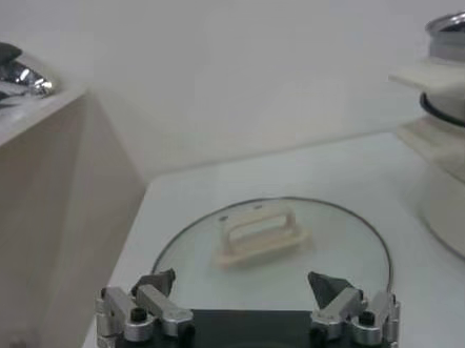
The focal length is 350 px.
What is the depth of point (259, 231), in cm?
40.7
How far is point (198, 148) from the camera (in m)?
0.69
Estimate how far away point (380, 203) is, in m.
0.47
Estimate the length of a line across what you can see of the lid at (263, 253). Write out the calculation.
Real span ≈ 28.3 cm
Opposite edges: (161, 253), (388, 253)
Span in the image = 388 - 161 = 227 px
